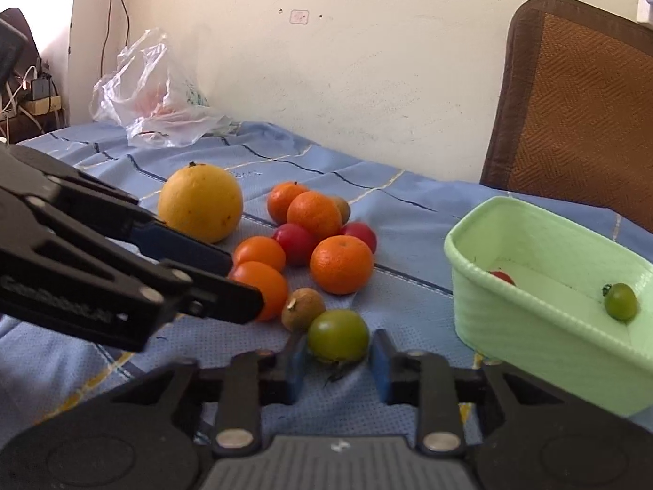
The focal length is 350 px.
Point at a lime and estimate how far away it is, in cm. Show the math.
Pixel: (339, 334)
Edge pixels: (338, 309), (338, 363)
Size in pixels = 363 − 309 = 54 px
True size ≈ 2.5 cm
Distance from the camera = focal length × true size ÷ size in pixels = 350 × 2.5 ÷ 54 = 16.2 cm
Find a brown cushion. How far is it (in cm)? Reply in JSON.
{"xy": [603, 121], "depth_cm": 31.1}
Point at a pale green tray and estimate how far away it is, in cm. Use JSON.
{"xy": [551, 325], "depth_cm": 14.0}
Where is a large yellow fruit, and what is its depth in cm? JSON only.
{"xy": [200, 202], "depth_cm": 21.4}
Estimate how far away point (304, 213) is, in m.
0.237
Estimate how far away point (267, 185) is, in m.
0.360
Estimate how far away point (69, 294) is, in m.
0.072
